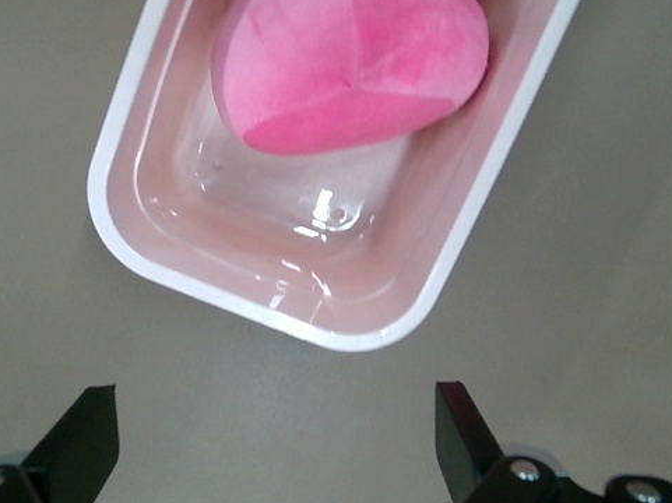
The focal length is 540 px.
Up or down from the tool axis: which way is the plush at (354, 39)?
up
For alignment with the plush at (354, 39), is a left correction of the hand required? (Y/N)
N
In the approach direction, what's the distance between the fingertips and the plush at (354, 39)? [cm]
18.4
